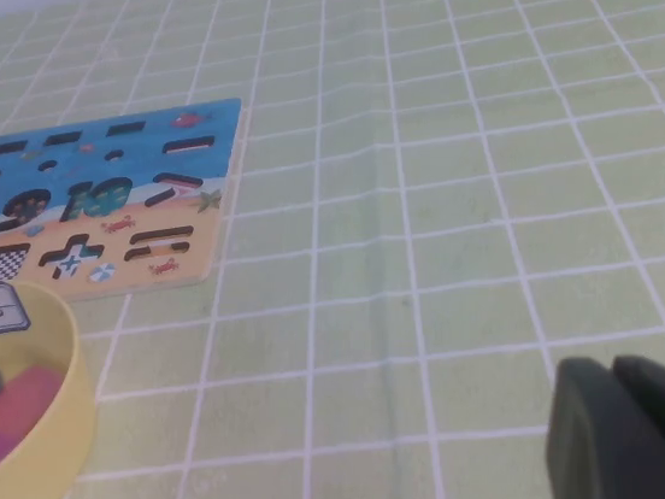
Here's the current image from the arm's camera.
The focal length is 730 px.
| depth diff the spot at pixel [396, 92] - the spot at pixel [440, 450] | 20.1cm. |
| more distant of the spot at pixel [400, 409] / the spot at pixel [100, 265] | The spot at pixel [100, 265]. |
| larger camera distance the spot at pixel [223, 360] or the spot at pixel [301, 50] | The spot at pixel [301, 50]. |
| distance the spot at pixel [223, 360] to the spot at pixel [381, 423] | 8.7cm. |
| range to the spot at pixel [381, 423] | 28.1cm. |
